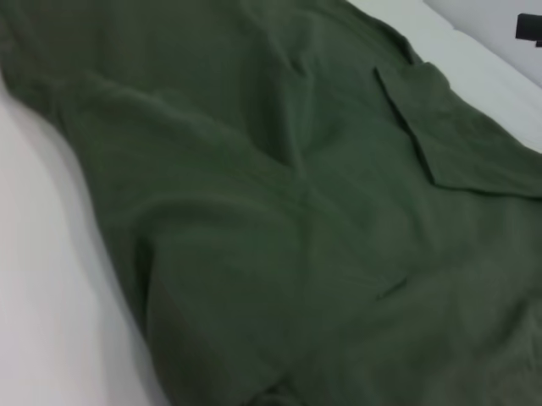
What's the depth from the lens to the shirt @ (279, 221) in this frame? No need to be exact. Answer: 29 cm
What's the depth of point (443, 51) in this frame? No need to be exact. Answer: 72 cm
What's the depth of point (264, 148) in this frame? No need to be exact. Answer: 34 cm
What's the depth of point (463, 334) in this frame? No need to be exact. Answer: 29 cm
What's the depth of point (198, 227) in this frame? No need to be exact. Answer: 26 cm
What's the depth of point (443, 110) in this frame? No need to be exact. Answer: 53 cm
